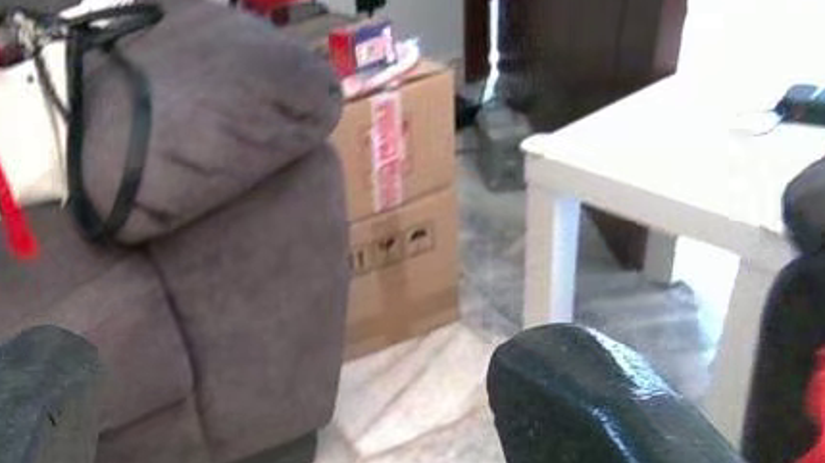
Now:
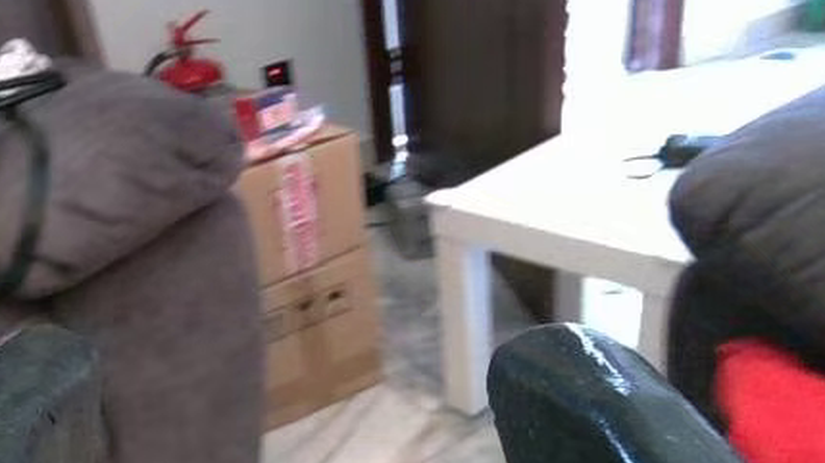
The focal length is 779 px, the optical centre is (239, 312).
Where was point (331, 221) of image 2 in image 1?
[420, 160]
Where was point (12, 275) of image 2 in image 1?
[113, 220]
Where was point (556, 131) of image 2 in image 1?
[671, 71]
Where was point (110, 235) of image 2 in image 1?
[207, 185]
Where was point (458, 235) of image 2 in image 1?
[550, 184]
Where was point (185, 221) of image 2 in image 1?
[279, 171]
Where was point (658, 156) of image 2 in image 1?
[777, 109]
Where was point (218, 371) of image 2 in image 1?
[301, 314]
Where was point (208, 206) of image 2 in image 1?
[304, 157]
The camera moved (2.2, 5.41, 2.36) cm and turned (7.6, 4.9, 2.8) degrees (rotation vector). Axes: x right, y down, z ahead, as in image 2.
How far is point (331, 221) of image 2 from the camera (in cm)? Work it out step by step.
In image 1: (420, 160)
Lens distortion: small
With the camera's turn undone = (420, 160) rotated by (-7.6, -4.9, -2.8) degrees = (344, 260)
Disparity in y = 260 − 221 = 39 px
Pixels from centre = 260 − 312 = -52 px
Depth = (focal length × move down − pixels from centre × move ahead) / disparity = (779 × 5.41 − (-52) × 2.36) / 39 = (4214.39 − (-122.72)) / 39 = 4337.11 / 39 = 111.2 cm
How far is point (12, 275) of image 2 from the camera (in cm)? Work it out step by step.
In image 1: (113, 220)
Lens distortion: small
With the camera's turn undone = (113, 220) rotated by (-7.6, -4.9, -2.8) degrees = (43, 331)
Disparity in y = 331 − 275 = 56 px
Pixels from centre = 331 − 312 = 19 px
Depth = (focal length × move down − pixels from centre × move ahead) / disparity = (779 × 5.41 − 19 × 2.36) / 56 = (4214.39 − 44.84) / 56 = 4169.55 / 56 = 74.5 cm
